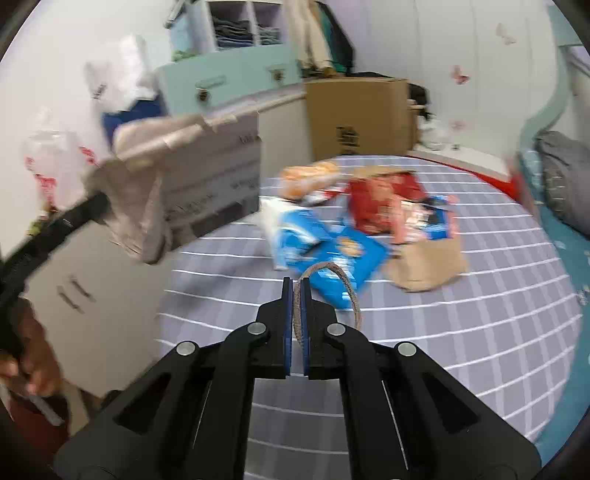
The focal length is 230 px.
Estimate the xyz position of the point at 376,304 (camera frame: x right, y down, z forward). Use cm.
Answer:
(7.7, 7.4, 20.2)

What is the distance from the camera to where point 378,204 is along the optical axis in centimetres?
26.3

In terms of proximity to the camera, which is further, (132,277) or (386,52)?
(386,52)

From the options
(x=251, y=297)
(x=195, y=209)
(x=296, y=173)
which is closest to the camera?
(x=195, y=209)

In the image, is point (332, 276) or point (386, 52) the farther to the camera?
point (386, 52)

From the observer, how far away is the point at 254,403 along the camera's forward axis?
0.14m

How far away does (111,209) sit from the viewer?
0.12 metres

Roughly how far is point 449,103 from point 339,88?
865mm

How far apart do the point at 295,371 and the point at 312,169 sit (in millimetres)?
279

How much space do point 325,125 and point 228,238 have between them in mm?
921

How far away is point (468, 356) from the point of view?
0.13m

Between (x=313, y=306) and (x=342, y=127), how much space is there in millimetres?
1051

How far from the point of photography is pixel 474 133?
3.528 feet

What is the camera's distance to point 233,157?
16.4cm

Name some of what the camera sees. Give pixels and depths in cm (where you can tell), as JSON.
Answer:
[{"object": "grey checked table", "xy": [461, 332], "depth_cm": 15.3}, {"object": "blue snack bag", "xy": [343, 255], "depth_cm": 22.8}, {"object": "red wrapper", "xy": [380, 199], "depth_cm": 26.3}, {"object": "brown paper bag", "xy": [428, 266], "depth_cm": 20.4}, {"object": "orange bread bag", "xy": [310, 174], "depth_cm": 33.5}, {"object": "brown cardboard ring", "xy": [341, 276]}]

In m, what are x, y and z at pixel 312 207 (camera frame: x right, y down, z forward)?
(0.025, -0.031, 0.341)

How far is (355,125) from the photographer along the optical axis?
0.94 meters

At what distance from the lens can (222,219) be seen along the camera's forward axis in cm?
20.1
